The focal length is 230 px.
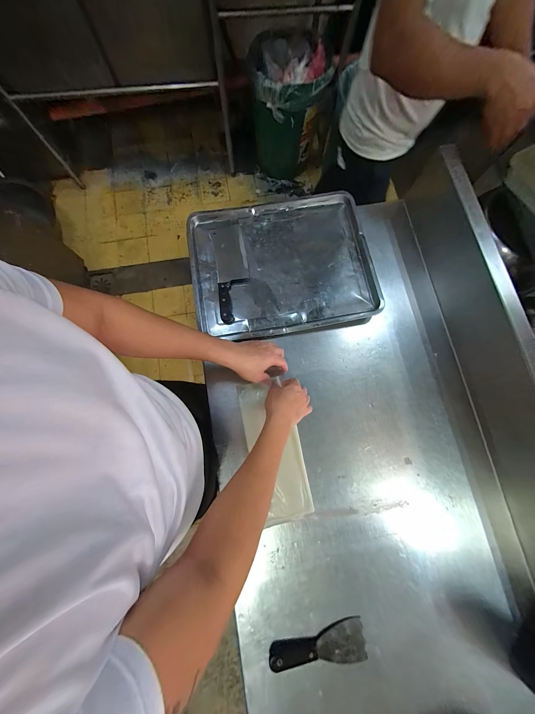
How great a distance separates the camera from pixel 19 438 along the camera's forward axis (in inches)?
6.42

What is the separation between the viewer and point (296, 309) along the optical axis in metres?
0.62

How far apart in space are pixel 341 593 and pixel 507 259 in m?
1.79

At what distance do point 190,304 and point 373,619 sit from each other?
1.57 metres

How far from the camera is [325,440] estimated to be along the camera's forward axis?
56.7cm

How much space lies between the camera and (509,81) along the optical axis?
1.504 feet

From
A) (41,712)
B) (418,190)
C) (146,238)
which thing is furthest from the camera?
(146,238)

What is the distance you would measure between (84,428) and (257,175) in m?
2.11

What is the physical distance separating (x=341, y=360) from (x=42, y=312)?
1.841ft

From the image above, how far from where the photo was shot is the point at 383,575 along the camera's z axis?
51.3 centimetres

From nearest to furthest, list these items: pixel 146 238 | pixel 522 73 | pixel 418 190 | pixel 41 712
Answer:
pixel 41 712 → pixel 522 73 → pixel 418 190 → pixel 146 238

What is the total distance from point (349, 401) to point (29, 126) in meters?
2.32

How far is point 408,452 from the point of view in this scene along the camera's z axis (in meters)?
0.56

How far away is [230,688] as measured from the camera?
1.11 metres

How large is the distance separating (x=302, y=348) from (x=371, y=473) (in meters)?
0.34

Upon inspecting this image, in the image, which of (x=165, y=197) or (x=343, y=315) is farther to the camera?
(x=165, y=197)

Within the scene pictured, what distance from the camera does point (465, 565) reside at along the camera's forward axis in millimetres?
523

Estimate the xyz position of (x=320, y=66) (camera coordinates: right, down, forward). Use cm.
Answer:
(27.7, -151.0, 120.0)

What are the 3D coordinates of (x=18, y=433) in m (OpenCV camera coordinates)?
(-0.176, 0.054, 0.163)

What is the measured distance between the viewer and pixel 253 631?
1.595 ft

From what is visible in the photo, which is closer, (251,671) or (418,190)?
(251,671)

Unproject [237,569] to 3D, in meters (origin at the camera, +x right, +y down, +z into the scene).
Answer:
(-0.036, 0.252, 0.274)

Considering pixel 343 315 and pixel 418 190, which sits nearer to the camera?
pixel 343 315
